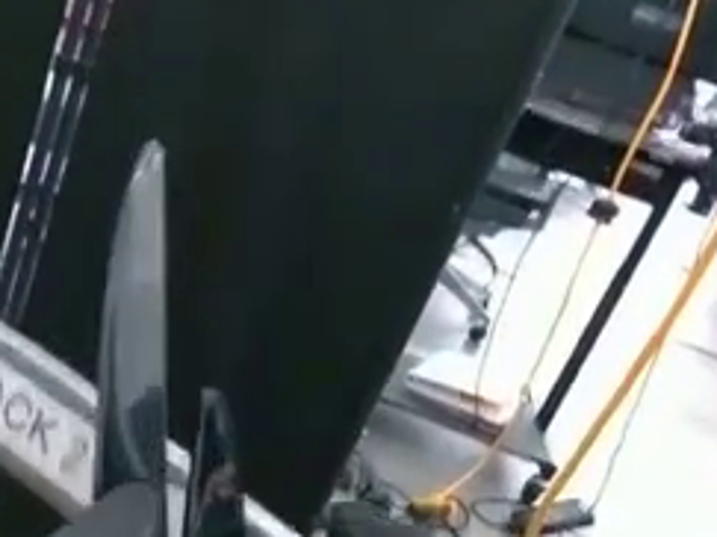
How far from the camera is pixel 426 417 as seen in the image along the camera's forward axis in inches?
111.13

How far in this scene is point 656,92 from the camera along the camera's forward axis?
93.97 inches

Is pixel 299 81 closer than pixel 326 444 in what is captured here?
Yes

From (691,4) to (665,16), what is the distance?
0.056 m

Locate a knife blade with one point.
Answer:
(151,323)

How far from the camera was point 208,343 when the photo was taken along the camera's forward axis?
1271mm

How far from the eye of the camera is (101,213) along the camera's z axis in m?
1.180

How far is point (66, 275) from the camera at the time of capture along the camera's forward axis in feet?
3.955

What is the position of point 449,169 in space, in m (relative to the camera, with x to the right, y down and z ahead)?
(0.103, -0.119, 1.239)

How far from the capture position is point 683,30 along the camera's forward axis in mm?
2342

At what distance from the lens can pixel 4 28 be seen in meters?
1.116

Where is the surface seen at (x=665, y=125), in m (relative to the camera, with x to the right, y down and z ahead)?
(0.677, -0.319, 2.407)

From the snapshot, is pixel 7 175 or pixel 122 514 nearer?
pixel 122 514

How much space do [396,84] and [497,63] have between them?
0.385 ft

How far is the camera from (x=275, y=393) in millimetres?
1319

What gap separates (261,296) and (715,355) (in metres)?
3.997

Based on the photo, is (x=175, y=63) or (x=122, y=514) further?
(x=175, y=63)

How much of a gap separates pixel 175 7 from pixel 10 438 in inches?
40.63
